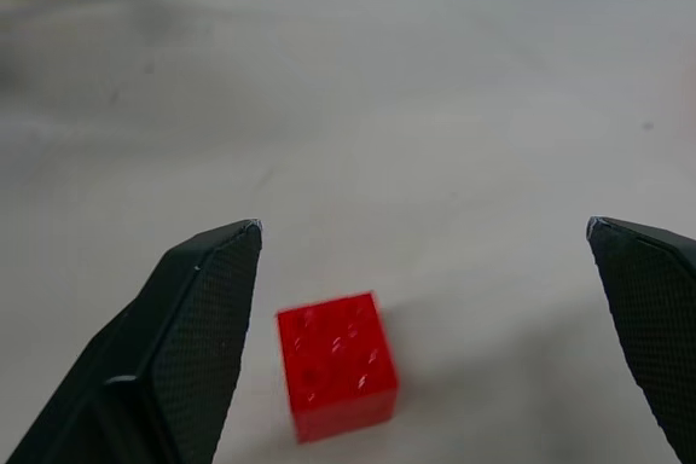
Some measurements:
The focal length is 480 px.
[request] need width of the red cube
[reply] 1.1 inches
